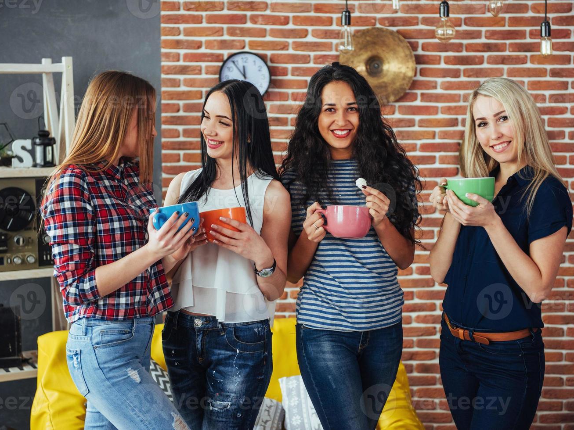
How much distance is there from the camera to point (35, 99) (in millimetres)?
2748

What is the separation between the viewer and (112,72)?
52.5 inches

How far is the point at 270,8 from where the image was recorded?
2815mm

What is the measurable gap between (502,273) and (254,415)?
0.69 m

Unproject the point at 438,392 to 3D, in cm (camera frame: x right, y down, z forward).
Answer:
(82, 97, 306)

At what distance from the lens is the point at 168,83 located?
2817 mm

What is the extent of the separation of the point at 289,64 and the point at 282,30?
6.8 inches

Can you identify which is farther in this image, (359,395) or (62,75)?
(62,75)

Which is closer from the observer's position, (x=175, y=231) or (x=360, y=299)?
(x=175, y=231)

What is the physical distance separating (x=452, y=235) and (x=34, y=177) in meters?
1.71

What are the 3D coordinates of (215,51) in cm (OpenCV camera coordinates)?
(-36, -82, 282)

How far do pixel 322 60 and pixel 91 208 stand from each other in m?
1.91

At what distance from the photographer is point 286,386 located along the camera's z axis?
248 centimetres

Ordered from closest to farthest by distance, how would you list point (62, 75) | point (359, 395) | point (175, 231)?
point (175, 231)
point (359, 395)
point (62, 75)

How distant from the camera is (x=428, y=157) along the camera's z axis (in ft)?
9.57

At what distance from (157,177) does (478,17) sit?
184 cm

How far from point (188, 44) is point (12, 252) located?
1.28m

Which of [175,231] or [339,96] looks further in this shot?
[339,96]

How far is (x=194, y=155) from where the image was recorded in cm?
284

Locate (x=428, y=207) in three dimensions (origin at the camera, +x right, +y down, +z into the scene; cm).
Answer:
(74, -4, 292)

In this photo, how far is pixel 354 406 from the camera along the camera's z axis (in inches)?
52.7

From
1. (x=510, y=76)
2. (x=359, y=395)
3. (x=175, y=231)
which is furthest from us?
(x=510, y=76)

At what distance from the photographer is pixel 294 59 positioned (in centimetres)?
285
